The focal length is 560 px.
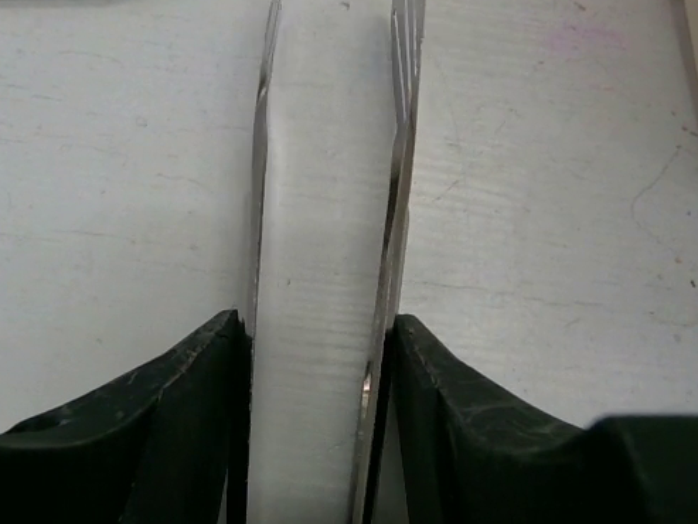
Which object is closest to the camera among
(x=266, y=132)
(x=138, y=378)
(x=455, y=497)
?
(x=455, y=497)

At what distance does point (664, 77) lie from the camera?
18.4 cm

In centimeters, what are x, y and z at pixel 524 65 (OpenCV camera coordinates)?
(5.8, -6.5, 18.4)

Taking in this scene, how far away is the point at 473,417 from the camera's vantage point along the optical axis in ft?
0.261

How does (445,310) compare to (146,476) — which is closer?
(146,476)

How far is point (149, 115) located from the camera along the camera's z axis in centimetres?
17.5

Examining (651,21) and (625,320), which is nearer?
(625,320)

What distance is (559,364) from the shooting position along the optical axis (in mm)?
152

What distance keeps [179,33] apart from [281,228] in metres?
0.080

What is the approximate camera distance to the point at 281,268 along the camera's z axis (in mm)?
159

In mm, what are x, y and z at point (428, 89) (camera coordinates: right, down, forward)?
(26, -55, 180)

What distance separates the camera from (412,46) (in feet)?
0.609

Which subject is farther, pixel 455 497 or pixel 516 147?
pixel 516 147

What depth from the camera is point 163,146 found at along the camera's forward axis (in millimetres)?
171

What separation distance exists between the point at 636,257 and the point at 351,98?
0.323ft

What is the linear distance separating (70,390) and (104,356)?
0.012m

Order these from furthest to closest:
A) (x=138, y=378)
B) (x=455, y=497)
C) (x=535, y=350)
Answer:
(x=535, y=350)
(x=138, y=378)
(x=455, y=497)

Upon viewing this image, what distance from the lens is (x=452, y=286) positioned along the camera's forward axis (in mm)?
158

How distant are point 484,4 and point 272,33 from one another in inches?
2.91

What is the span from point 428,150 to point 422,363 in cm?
8.6

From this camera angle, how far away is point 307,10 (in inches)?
7.46

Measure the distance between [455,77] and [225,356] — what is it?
0.117 m

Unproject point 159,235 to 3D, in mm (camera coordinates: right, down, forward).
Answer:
(-55, -8, 161)
